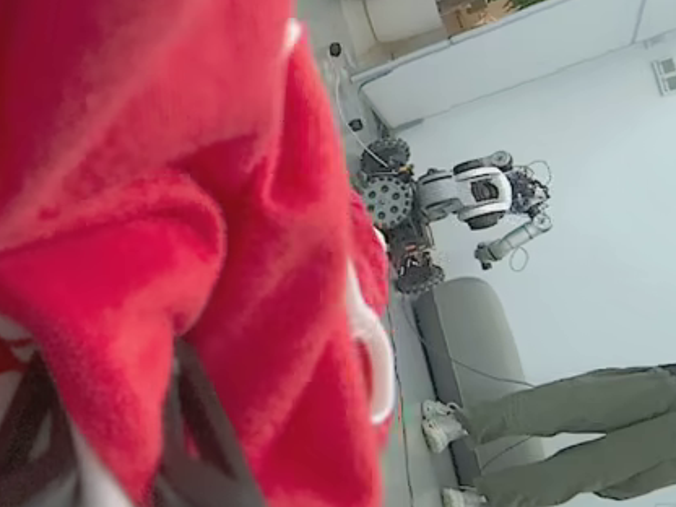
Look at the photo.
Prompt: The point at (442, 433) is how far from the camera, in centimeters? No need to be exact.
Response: I'd estimate 329 cm.

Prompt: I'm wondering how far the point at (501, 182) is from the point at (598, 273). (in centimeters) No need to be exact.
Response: About 83 cm apart.

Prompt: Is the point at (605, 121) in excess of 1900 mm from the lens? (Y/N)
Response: Y

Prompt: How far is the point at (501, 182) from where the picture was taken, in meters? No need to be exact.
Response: It's about 3.52 m away.

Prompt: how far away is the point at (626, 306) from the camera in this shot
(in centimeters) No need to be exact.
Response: The camera is 401 cm from the point at (626, 306).

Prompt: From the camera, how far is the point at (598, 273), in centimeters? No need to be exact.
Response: I'd say 406 cm.

